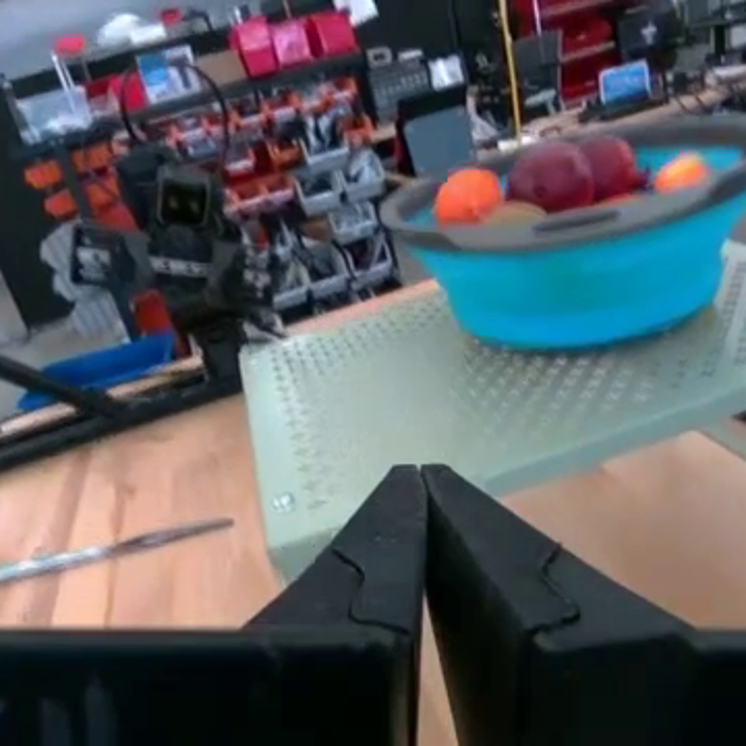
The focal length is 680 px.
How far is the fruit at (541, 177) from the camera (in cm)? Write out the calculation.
Actual size ≈ 4.1 cm
Edges: (508, 177), (591, 177)
Size in the image = 591 - 508 = 83 px
Depth = focal length × actual size / size in the image = 680 × 4.1 / 83 = 33.6 cm
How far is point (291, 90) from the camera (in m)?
2.255
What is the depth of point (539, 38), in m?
3.838
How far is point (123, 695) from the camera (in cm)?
3.6
